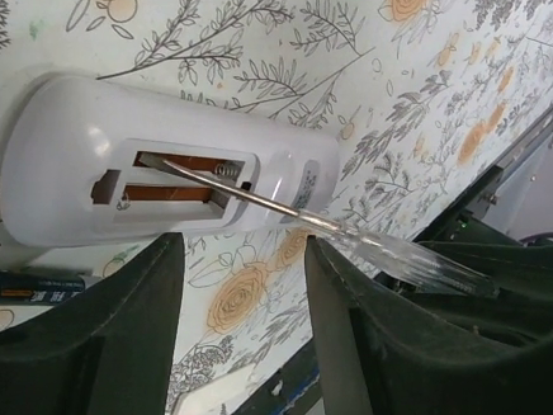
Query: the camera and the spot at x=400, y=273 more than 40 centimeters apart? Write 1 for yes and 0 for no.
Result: 0
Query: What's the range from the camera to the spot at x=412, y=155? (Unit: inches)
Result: Approximately 12.9 inches
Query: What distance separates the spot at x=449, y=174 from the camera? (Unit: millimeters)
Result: Approximately 410 millimeters
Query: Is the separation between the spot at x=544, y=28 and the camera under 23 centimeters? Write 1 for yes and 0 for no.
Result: 0
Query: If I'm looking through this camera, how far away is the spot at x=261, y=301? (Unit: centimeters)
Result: Approximately 26.7 centimeters
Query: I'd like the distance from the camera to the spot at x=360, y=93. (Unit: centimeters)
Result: Approximately 23.6 centimeters
